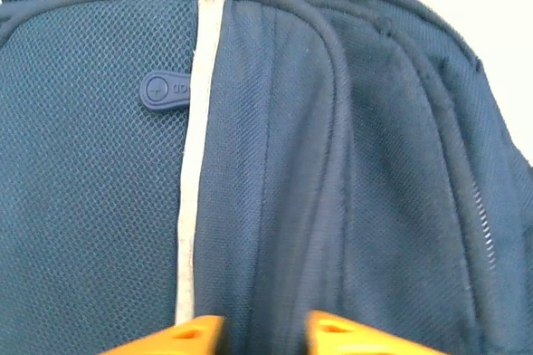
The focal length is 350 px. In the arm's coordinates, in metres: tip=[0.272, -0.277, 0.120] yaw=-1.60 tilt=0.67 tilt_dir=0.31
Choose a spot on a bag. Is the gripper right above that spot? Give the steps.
Bag: pixel (253, 155)
Spot straight below the gripper: (258, 327)
Error right in the image ≈ -0.002 m
Error up in the image ≈ 0.049 m
Image right, in the arm's axes = (cos(yaw), sin(yaw)) = (cos(-1.60), sin(-1.60)) = (-0.029, -1.000)
Image up, in the arm's axes = (-sin(yaw), cos(yaw)) = (1.000, -0.029)
Move = error right × image right + error up × image up = -0.002 × (-0.029, -1.000) + 0.049 × (1.000, -0.029) = (0.049, 0.001) m
Target = tip + move = (0.272, -0.277) + (0.049, 0.001) = (0.321, -0.276) m
Length of the move = √(0.049² + 0.001²) = 0.049 m
Lined up (within 0.02 m)? 0.049 ≥ 0.02, so no
